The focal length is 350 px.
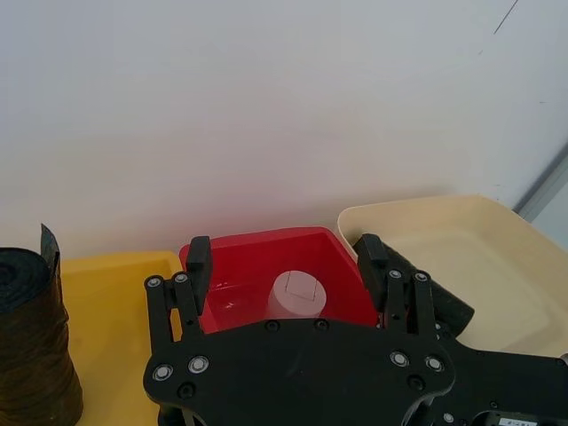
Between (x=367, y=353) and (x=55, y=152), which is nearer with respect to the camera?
(x=367, y=353)

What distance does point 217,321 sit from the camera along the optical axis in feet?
1.20

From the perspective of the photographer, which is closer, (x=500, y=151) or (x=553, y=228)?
(x=500, y=151)

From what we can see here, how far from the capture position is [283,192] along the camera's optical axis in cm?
41.6

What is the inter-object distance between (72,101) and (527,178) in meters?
0.83

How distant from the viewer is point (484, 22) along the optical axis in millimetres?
397

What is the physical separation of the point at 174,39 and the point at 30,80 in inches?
3.87

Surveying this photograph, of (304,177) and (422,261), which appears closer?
(304,177)

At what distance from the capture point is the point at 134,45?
0.24 meters

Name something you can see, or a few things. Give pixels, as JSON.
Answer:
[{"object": "dark slim roll", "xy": [439, 303]}]

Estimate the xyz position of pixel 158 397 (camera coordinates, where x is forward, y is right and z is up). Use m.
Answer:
(0.093, -0.033, -0.049)

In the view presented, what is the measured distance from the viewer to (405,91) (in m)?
0.42

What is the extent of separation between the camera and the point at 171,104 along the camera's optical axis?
282 millimetres

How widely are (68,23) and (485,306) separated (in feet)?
1.93

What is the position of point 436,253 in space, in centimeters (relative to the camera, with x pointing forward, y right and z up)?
(60.7, 26.7, -6.8)

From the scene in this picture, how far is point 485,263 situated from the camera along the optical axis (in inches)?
23.69

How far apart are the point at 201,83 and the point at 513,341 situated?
0.50 metres

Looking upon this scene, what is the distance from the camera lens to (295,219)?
45.9cm
